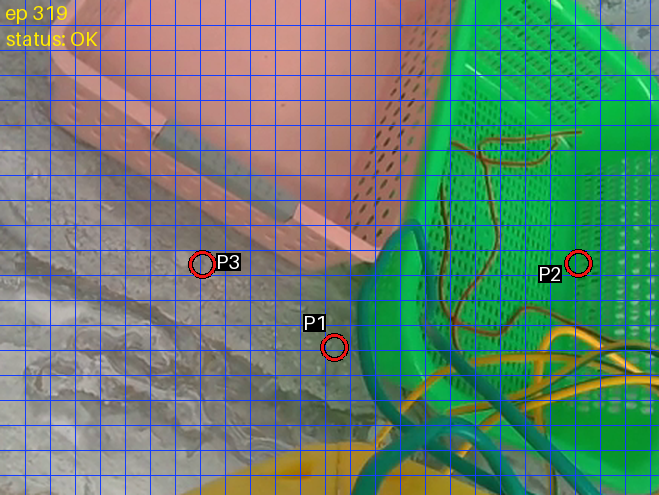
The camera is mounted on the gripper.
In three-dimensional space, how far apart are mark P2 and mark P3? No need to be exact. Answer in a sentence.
A straight line from mark P2 to mark P3 would be 350 mm long.

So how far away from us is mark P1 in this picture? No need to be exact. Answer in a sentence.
Along the camera's viewing axis, mark P1 is 403 mm out.

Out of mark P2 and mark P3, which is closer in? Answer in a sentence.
Checking mark P2 against mark P3, the one with less depth is mark P3.

